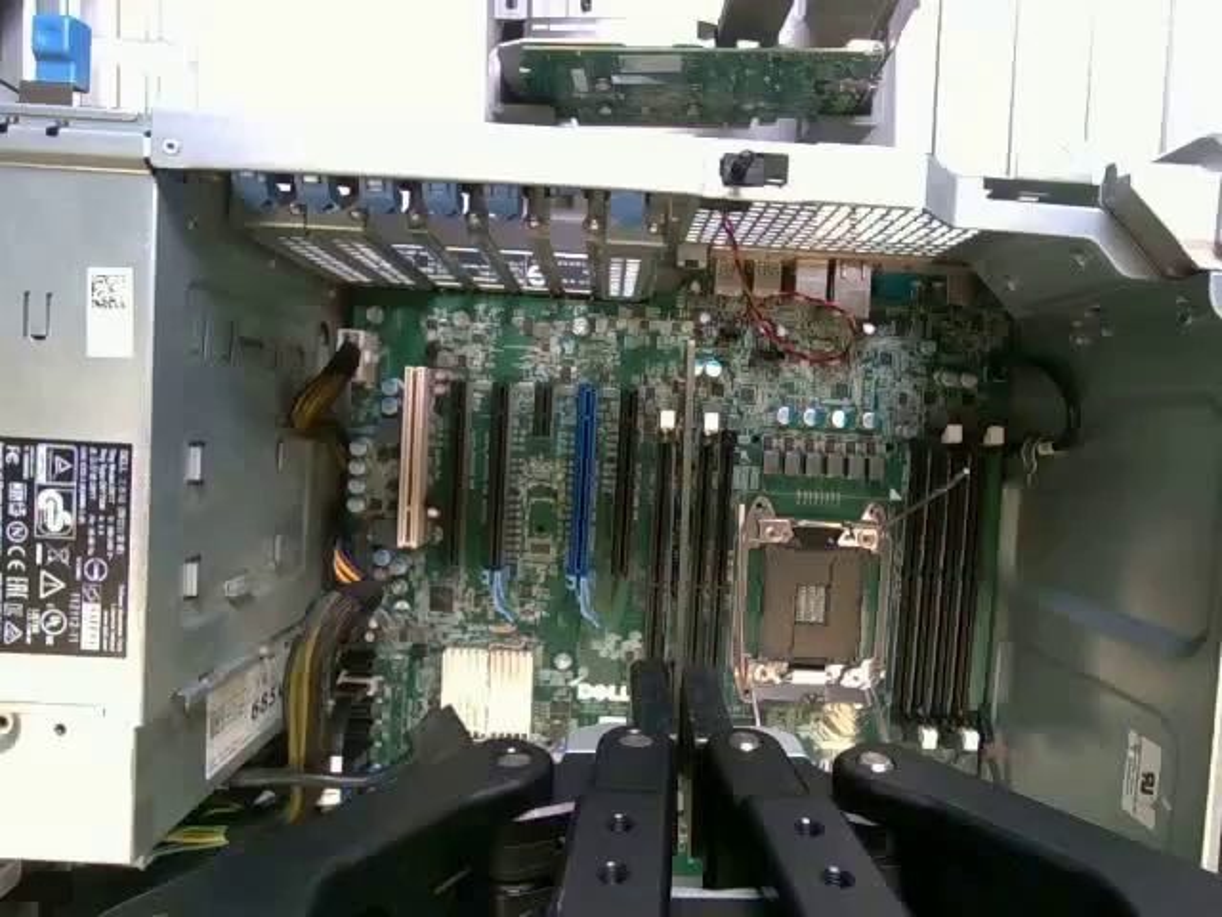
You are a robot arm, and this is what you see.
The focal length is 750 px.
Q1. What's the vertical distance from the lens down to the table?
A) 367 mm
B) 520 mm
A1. A

